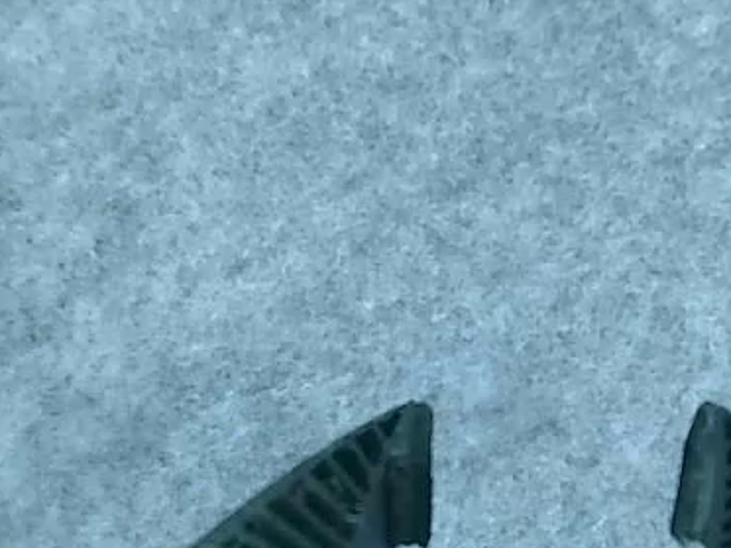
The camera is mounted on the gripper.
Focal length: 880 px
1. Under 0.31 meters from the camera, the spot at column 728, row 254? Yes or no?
Yes
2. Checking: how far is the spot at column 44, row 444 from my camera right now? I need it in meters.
0.184
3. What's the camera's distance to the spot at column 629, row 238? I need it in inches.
6.2
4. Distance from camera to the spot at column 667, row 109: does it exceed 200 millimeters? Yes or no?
No
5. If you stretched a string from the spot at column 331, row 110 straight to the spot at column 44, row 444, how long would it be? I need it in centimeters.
8.6
